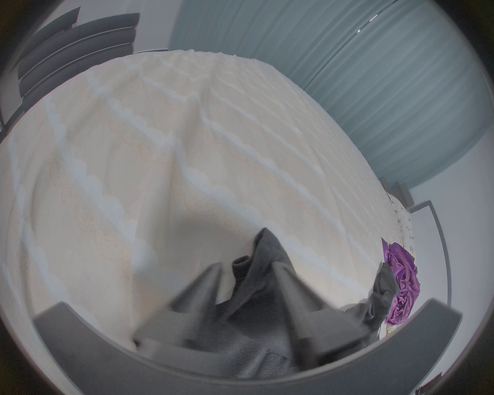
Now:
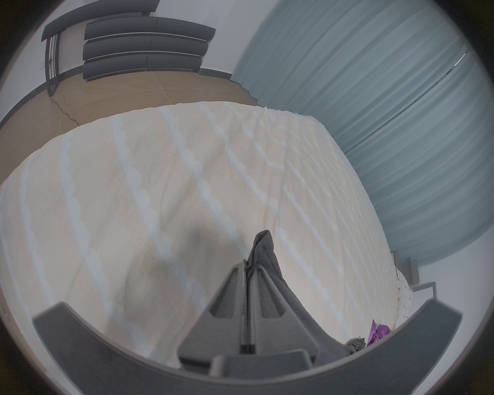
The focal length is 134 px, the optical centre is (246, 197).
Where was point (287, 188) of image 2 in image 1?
[219, 93]
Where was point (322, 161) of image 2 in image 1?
[270, 85]
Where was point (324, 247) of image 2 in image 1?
[286, 144]
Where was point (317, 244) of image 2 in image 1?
[274, 139]
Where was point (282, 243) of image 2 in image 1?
[216, 131]
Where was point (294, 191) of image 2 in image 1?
[228, 96]
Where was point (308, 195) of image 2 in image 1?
[251, 101]
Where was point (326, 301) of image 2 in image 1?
[313, 203]
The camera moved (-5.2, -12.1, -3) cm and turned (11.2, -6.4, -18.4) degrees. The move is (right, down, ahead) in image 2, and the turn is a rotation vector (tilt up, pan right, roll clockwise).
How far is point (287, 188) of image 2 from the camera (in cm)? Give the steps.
In image 1: (219, 93)
Lens distortion: too large to triangulate
Depth by eye ≈ 25.1 cm
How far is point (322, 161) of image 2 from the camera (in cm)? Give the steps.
In image 1: (270, 85)
Lens distortion: too large to triangulate
Depth by eye ≈ 43.9 cm
